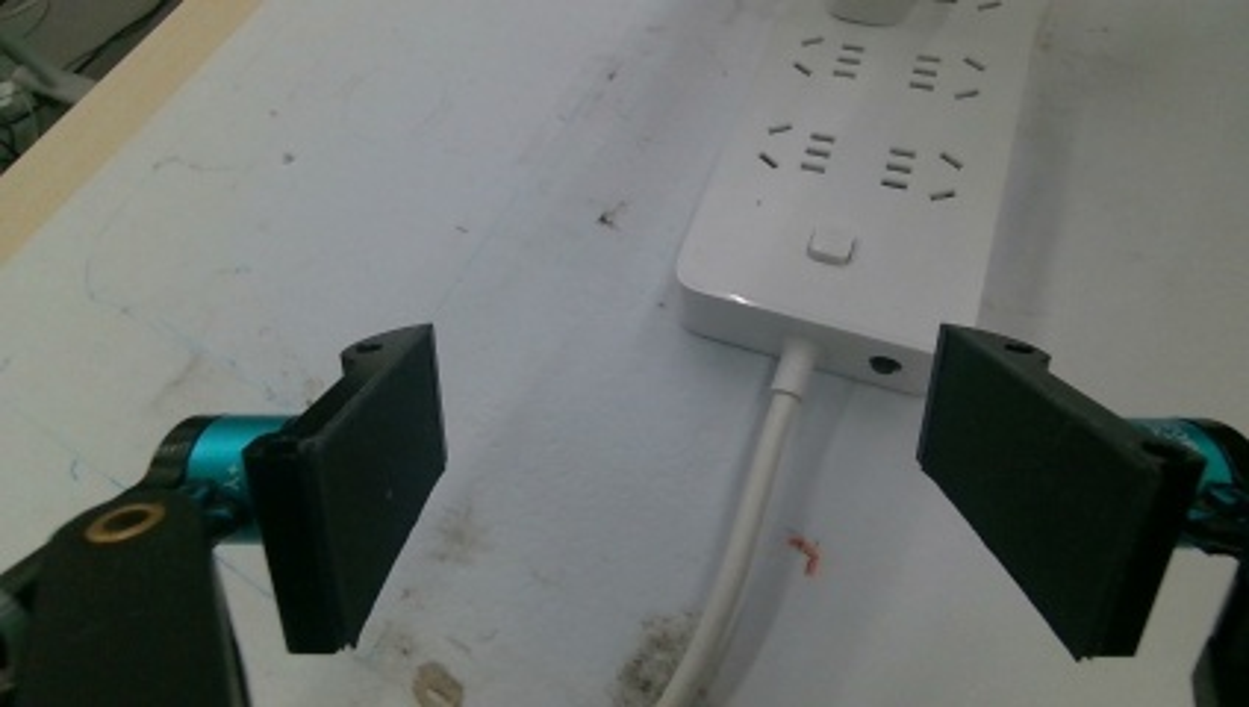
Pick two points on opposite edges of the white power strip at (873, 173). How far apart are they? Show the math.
Real span ≈ 8.3 cm
Endpoints: (731, 143), (999, 201)
Span in the image = √((999 - 731)² + (201 - 143)²) = 274 px
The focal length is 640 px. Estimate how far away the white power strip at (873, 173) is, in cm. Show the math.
Distance = focal length × real span / span in the image = 640 × 8.3 / 274 = 19.4 cm
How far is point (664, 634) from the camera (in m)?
0.177
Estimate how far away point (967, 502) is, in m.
0.096
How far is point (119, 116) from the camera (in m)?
0.336
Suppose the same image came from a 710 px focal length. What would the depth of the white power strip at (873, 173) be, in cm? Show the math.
Distance = focal length × real span / span in the image = 710 × 8.3 / 274 = 21.5 cm
